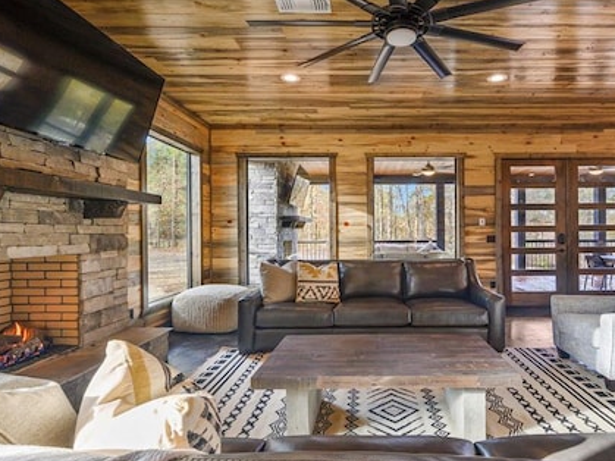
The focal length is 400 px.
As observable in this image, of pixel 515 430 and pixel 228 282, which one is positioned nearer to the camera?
pixel 515 430

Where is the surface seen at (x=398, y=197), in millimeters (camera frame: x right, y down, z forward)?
(2536, -899, 10768)

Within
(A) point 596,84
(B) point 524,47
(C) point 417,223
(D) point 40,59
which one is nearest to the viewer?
(D) point 40,59

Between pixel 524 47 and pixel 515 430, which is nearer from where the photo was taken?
pixel 515 430

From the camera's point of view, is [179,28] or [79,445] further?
[179,28]

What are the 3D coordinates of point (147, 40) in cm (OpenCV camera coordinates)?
(-122, -149, 342)

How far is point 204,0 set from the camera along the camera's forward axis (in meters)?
2.79

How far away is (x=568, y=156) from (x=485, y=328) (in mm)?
3340

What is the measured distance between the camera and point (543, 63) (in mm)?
3385

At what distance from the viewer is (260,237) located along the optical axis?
6615mm

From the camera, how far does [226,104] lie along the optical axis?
4995mm

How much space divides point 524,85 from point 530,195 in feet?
6.56

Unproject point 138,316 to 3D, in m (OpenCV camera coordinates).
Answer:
(-1.61, 0.85, 4.23)

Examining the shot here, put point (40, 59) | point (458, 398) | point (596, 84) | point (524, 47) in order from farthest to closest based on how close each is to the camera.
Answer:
1. point (596, 84)
2. point (524, 47)
3. point (40, 59)
4. point (458, 398)

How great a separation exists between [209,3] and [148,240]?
2.50 meters

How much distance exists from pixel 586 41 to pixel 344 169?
3301 mm

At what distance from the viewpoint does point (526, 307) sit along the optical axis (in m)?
5.34

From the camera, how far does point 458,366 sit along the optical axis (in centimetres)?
203

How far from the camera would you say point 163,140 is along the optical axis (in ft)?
15.6

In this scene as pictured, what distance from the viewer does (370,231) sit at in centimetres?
568

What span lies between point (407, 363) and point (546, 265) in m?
4.36

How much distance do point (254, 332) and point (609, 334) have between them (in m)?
2.85

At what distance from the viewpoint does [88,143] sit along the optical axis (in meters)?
3.19
